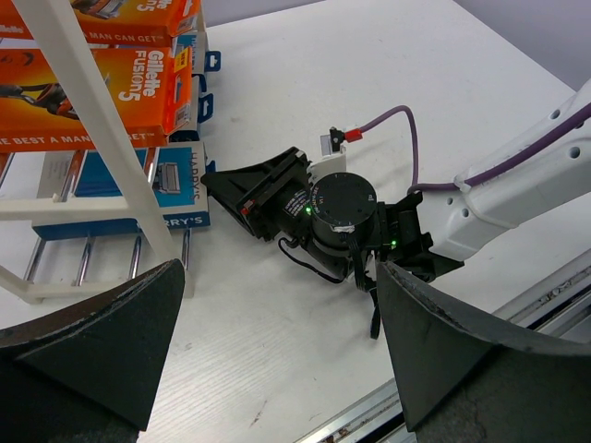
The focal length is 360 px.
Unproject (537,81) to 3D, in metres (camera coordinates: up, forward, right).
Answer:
(0.279, 0.695, 0.473)

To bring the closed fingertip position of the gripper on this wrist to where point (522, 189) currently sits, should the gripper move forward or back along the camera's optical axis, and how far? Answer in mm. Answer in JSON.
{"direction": "forward", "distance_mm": 102}

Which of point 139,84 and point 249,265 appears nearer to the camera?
point 139,84

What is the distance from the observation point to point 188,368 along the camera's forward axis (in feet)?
1.270

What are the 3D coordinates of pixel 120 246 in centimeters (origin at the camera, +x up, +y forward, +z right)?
(-2.7, 45.6, -21.9)

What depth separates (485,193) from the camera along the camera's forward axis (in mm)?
271

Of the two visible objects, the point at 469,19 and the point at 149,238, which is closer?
the point at 149,238

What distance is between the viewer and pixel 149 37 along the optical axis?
0.351 m

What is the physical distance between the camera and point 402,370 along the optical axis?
116mm

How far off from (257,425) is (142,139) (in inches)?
11.52

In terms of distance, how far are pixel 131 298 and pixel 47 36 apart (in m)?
0.129

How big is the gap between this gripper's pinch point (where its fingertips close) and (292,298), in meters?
0.294

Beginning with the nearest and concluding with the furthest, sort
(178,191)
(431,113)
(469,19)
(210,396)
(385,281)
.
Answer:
(385,281) → (210,396) → (178,191) → (431,113) → (469,19)

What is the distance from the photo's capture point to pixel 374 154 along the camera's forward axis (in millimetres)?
562

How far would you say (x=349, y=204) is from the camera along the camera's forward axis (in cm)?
29.8

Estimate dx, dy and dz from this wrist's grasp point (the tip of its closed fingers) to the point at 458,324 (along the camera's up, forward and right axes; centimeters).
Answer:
(-0.5, -6.7, 4.2)

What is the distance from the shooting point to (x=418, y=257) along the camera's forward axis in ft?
1.083

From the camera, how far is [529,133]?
0.816ft

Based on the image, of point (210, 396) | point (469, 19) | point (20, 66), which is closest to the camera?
point (20, 66)

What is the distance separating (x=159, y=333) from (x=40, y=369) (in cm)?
5.8

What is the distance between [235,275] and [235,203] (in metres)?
0.101

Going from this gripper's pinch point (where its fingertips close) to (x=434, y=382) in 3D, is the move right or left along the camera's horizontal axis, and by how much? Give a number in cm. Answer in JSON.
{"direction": "right", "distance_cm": 4.0}

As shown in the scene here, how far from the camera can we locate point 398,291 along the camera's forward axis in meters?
0.120

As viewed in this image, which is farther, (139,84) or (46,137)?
(139,84)

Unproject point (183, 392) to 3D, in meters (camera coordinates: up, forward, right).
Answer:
(-0.173, 0.375, -0.115)

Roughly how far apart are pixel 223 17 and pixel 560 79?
685 mm

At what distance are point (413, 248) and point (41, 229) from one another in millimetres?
398
